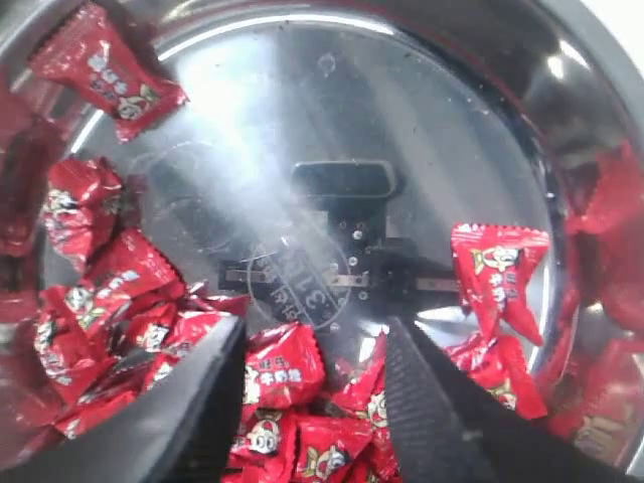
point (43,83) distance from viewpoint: 158 millimeters
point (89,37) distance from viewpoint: 152 millimeters
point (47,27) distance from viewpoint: 147 millimeters
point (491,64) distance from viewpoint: 159 millimeters
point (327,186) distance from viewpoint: 178 millimeters
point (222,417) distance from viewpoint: 94 millimeters
